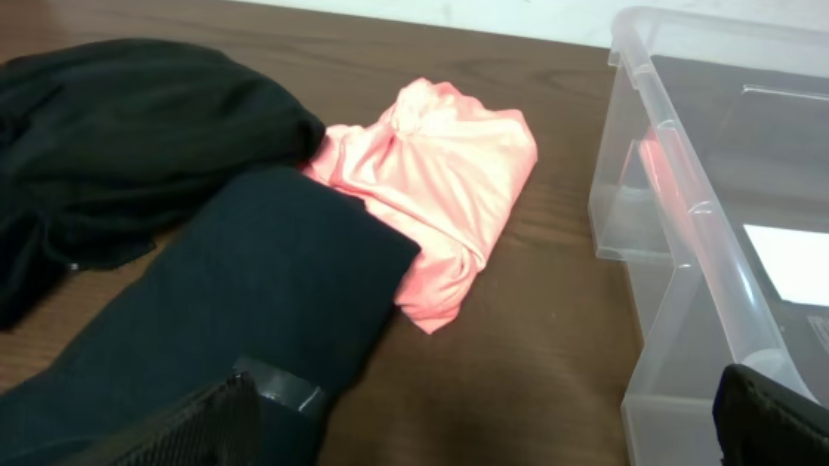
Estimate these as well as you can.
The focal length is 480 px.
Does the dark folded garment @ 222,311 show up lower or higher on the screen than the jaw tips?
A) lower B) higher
B
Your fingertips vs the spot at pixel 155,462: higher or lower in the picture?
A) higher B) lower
A
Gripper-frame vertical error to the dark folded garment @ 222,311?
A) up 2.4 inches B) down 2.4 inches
B
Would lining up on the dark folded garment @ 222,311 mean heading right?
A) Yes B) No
B
